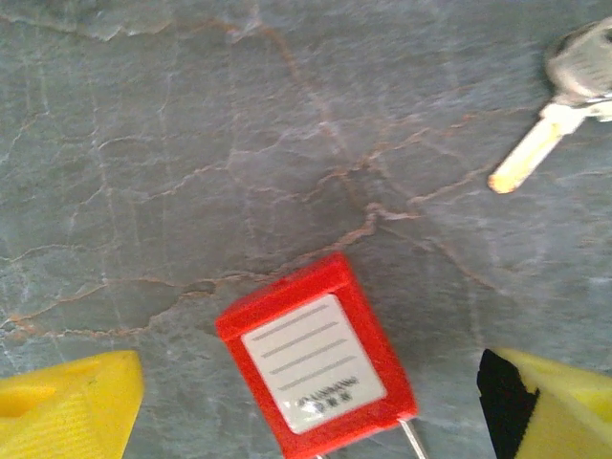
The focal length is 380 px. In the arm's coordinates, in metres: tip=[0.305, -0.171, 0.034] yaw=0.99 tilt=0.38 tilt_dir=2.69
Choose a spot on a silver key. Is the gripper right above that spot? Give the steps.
Silver key: pixel (579, 61)
Going straight down, the gripper lands at: (306, 364)
Error right in the image ≈ 0.073 m
Error up in the image ≈ 0.079 m
Image right, in the arm's axes = (cos(yaw), sin(yaw)) = (cos(0.99), sin(0.99)) = (0.549, 0.836)
Image up, in the arm's axes = (-sin(yaw), cos(yaw)) = (-0.836, 0.549)
Move = error right × image right + error up × image up = 0.073 × (0.549, 0.836) + 0.079 × (-0.836, 0.549) = (-0.026, 0.104) m
Target = tip + move = (0.305, -0.171) + (-0.026, 0.104) = (0.279, -0.067) m
Length of the move = √((-0.026)² + 0.104²) = 0.107 m
Lined up (within 0.02 m)? 0.107 ≥ 0.02, so no
